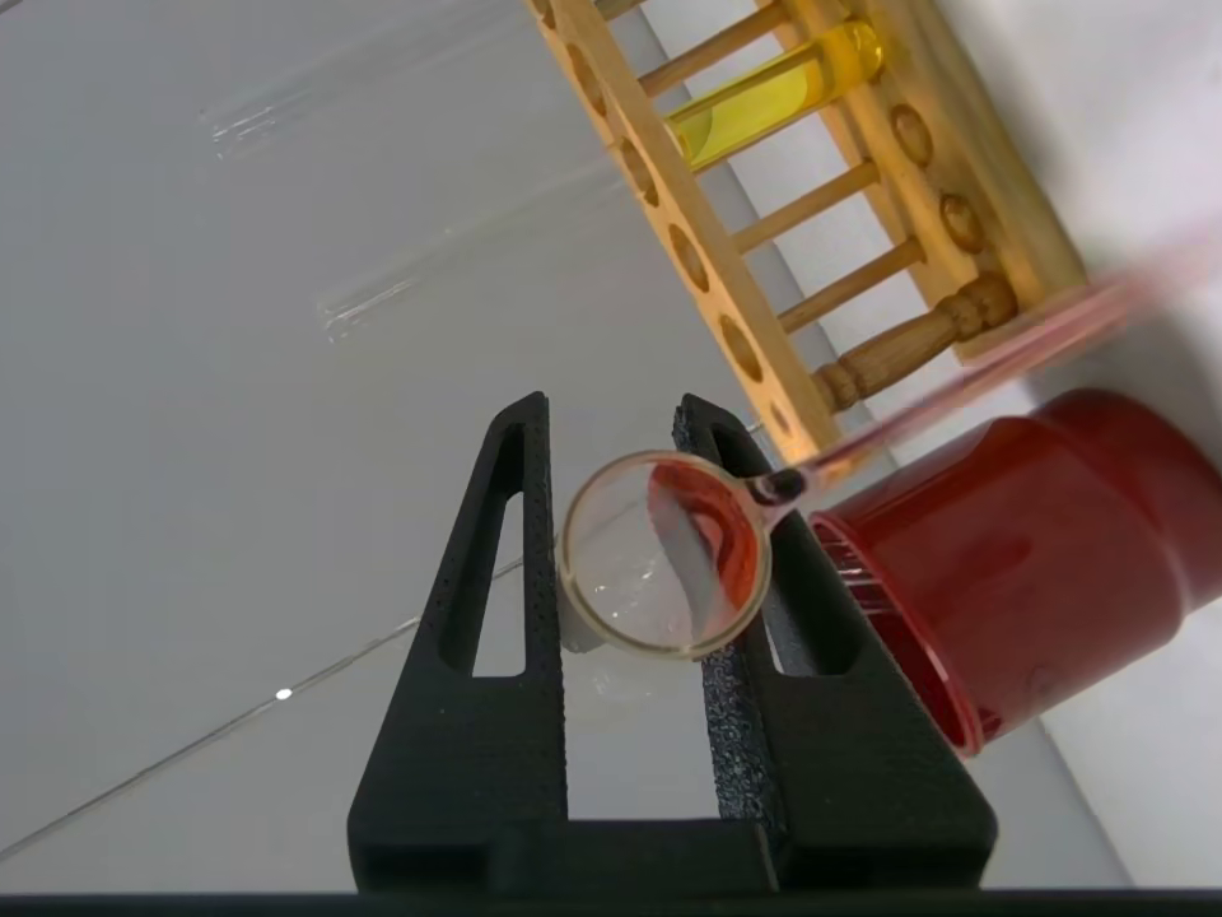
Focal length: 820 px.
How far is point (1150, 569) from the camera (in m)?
0.21
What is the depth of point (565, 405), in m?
0.45
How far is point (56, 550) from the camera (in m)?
0.46
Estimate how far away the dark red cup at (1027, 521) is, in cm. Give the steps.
Physical size ≈ 7.5 cm
Edge pixels: (974, 429), (1114, 670)
Size in the image = √((1114 − 974)² + (670 − 429)²) = 279 px
Distance = focal length × physical size / size in the image = 820 × 7.5 / 279 = 22.0 cm
